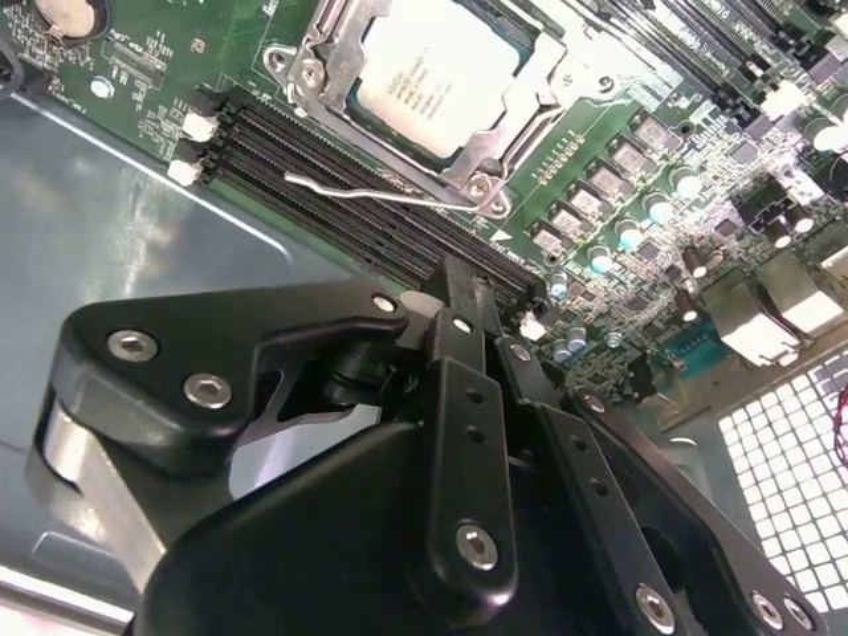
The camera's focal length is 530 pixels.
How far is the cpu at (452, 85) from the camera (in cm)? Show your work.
True span ~ 4.9 cm
Edges: (373, 27), (496, 118)
Span in the image = sqrt((496 - 373)**2 + (118 - 27)**2) = 153 px
Depth = focal length * true span / span in the image = 530 * 4.9 / 153 = 17.0 cm
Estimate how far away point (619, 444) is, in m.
0.11
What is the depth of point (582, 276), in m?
0.22
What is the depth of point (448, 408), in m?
0.09
